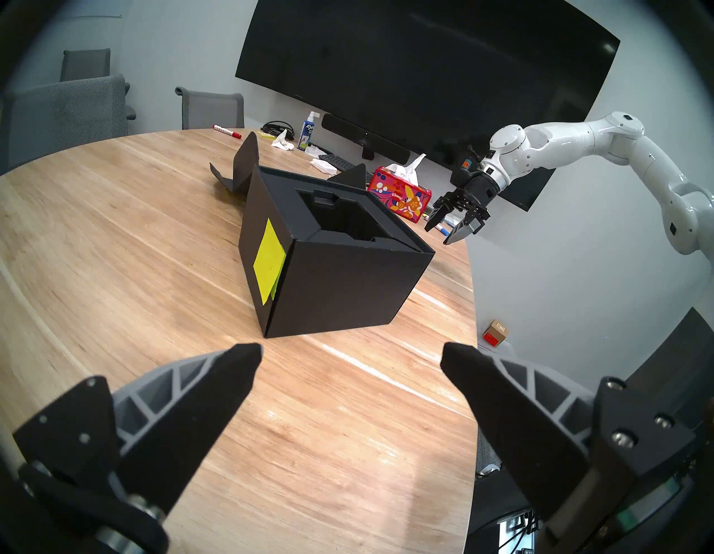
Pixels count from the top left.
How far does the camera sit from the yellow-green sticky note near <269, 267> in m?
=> 0.316
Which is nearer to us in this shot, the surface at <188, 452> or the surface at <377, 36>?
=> surface at <188, 452>
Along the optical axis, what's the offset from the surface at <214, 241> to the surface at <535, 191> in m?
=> 0.680
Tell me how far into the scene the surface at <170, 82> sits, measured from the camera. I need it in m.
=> 1.488
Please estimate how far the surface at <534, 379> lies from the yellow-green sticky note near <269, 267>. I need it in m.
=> 0.290
